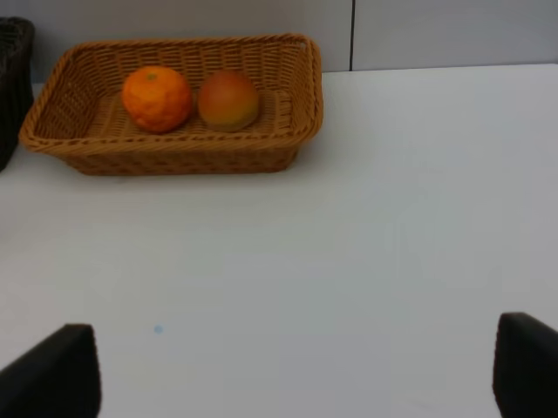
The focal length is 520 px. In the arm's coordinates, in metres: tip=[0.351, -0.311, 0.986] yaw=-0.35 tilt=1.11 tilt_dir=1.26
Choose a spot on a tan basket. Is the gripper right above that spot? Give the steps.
Tan basket: pixel (175, 157)
Where the gripper would land: below the picture
Gap right in the picture: about -0.125 m
Gap up in the picture: about 0.337 m
Picture right, in the arm's axes = (cos(yaw), sin(yaw)) = (cos(-0.35), sin(-0.35)) = (0.939, -0.343)
Picture up, in the arm's axes = (-sin(yaw), cos(yaw)) = (0.343, 0.939)
Move = gap right * picture right + gap up * picture up = -0.125 * (0.939, -0.343) + 0.337 * (0.343, 0.939) = (-0.002, 0.359) m
Goal = tip + move = (0.351, -0.311) + (-0.002, 0.359) = (0.349, 0.048) m
Distance to move = sqrt((-0.002)^2 + 0.359^2) = 0.359 m
Lined up (within 0.02 m)? 0.359 >= 0.02, so no
